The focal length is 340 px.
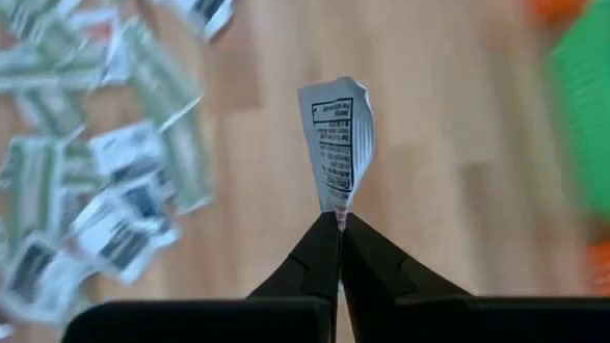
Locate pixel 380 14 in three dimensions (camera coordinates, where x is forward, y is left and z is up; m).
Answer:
(0.257, -0.059, 0.122)

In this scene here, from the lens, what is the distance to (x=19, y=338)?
0.748 ft

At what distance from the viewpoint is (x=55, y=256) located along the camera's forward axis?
232 mm

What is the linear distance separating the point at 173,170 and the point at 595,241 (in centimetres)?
30.9

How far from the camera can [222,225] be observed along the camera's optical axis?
0.239 metres

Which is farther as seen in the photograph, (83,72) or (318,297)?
(83,72)

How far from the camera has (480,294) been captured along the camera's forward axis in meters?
0.240

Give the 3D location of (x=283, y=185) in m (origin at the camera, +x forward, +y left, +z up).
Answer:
(0.243, 0.016, -0.010)

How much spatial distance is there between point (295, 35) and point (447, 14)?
0.120 m

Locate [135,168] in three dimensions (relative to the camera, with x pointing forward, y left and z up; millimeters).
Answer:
(236, 118, 2)

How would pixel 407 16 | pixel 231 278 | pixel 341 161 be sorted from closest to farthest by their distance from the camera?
pixel 341 161 < pixel 231 278 < pixel 407 16

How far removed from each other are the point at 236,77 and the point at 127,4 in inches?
3.91

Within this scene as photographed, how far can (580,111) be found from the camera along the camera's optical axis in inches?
9.07

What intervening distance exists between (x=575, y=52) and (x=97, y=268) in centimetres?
35.8

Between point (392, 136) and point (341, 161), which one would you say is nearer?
point (341, 161)

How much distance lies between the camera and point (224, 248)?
237mm

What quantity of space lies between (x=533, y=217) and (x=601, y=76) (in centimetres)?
10.3

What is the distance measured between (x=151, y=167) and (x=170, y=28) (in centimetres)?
10.5

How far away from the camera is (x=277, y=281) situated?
64 mm

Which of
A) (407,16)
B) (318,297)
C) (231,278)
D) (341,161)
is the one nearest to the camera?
(318,297)

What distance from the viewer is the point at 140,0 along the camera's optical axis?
0.824 ft

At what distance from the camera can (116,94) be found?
24.4 centimetres

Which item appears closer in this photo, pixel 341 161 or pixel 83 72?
pixel 341 161
